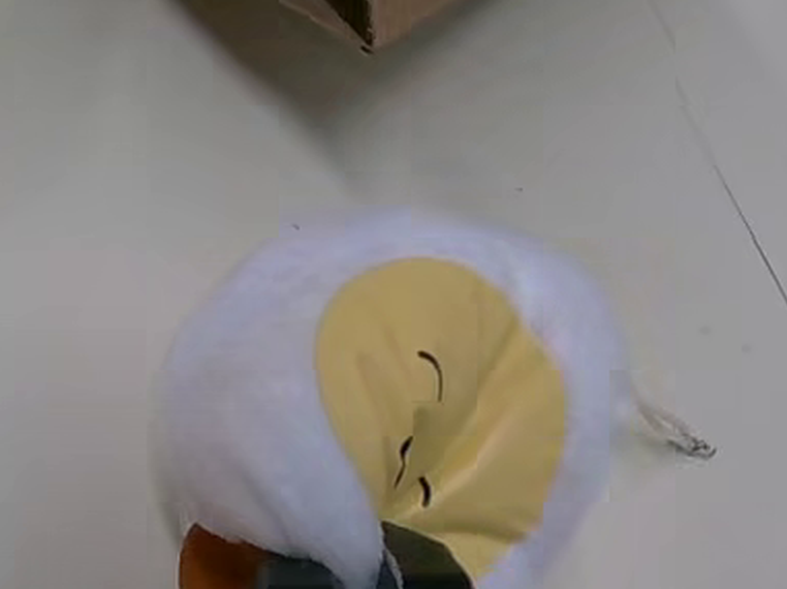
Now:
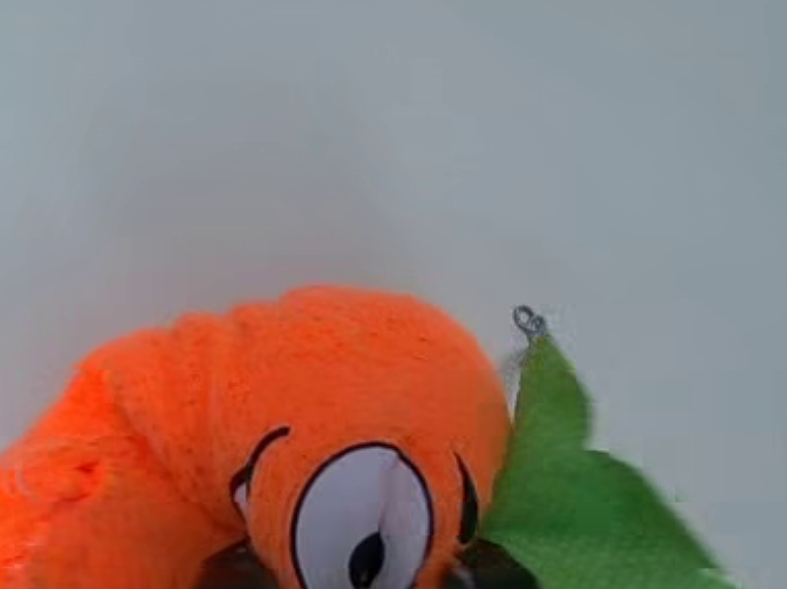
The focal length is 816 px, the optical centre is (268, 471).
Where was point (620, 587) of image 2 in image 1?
out of view
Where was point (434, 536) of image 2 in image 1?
moved
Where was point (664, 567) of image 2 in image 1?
out of view
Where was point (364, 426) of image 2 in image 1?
moved
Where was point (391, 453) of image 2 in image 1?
moved
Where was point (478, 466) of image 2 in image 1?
moved
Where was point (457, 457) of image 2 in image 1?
moved
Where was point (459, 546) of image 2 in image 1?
on the gripper
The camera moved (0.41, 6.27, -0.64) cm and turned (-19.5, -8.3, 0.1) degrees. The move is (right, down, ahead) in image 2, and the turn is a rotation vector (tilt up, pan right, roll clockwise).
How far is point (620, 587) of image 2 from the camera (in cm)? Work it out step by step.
In image 1: out of view, so can't triangulate
Estimated depth ~ 10.3 cm
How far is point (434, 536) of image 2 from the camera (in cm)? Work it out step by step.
In image 1: it moved, so can't triangulate
Estimated depth ~ 8.9 cm
